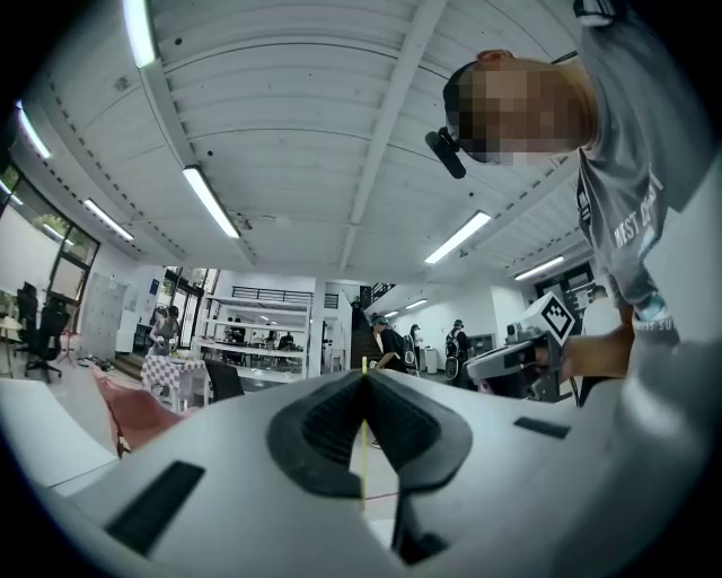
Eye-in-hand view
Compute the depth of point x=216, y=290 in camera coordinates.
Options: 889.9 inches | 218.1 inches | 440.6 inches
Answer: 218.1 inches
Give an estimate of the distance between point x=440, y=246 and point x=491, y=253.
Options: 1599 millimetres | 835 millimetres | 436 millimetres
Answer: 1599 millimetres
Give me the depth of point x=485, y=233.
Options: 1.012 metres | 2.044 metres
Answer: 2.044 metres
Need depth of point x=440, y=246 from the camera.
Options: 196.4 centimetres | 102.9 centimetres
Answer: 196.4 centimetres
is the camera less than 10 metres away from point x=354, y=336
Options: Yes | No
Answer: Yes
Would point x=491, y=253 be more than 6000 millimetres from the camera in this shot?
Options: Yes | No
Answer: No
